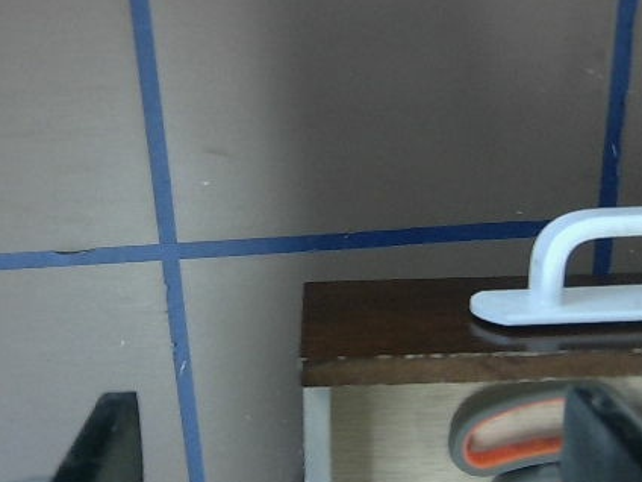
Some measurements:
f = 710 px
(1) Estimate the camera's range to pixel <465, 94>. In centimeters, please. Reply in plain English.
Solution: Somewhere near 36.4 centimeters.
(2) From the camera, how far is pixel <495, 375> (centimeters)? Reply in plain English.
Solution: Maybe 21.4 centimeters.
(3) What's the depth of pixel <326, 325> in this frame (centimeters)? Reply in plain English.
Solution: I'd estimate 23.4 centimeters.
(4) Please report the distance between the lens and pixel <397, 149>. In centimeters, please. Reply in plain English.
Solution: 37.3 centimeters or so.
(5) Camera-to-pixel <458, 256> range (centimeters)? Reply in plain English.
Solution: Pixel <458, 256> sits about 39.4 centimeters away.
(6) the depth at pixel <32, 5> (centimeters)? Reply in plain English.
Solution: 34.5 centimeters, roughly.
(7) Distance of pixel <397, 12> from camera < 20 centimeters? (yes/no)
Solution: No
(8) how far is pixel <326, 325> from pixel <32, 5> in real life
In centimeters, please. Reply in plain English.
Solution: I'd say 23.3 centimeters.
